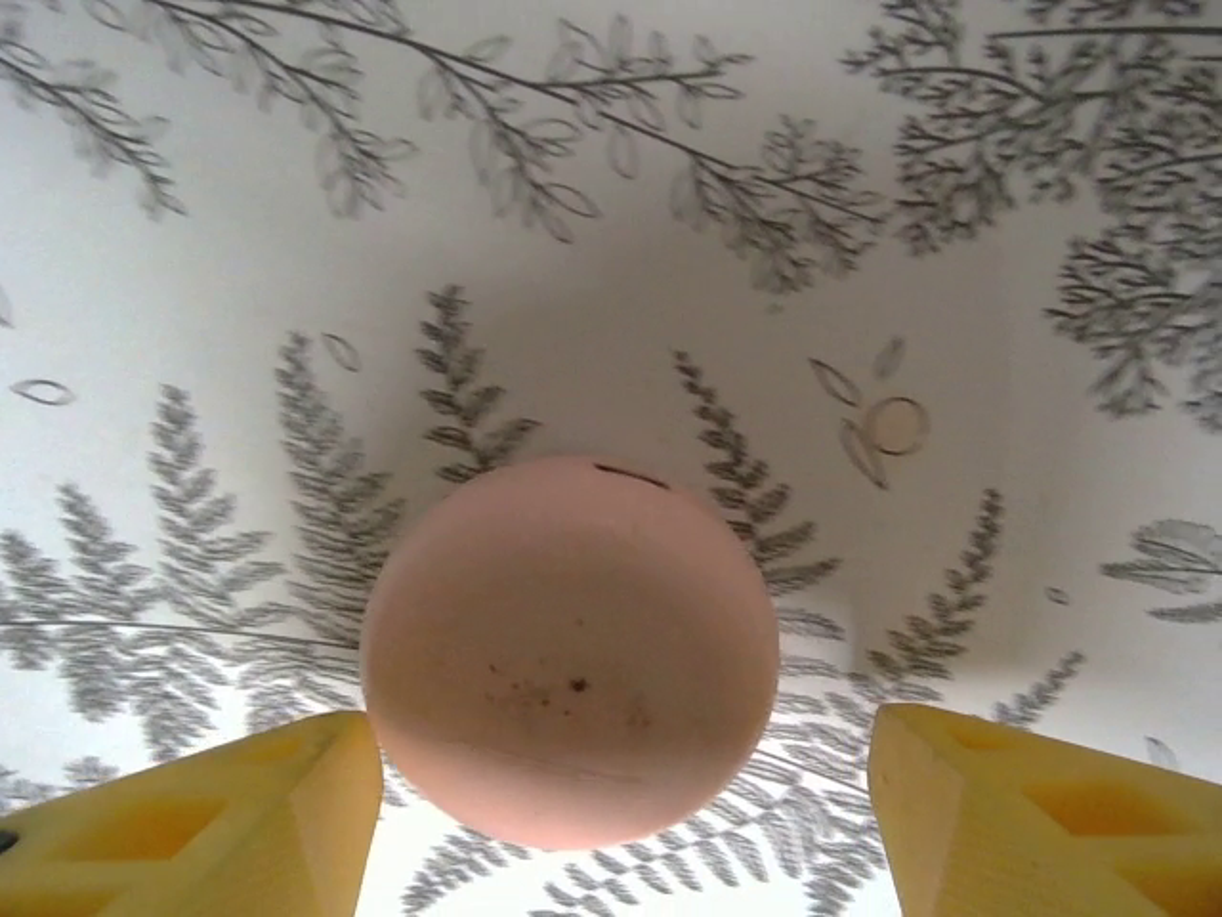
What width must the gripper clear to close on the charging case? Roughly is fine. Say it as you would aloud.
Five centimetres
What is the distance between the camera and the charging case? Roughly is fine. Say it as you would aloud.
Eight centimetres
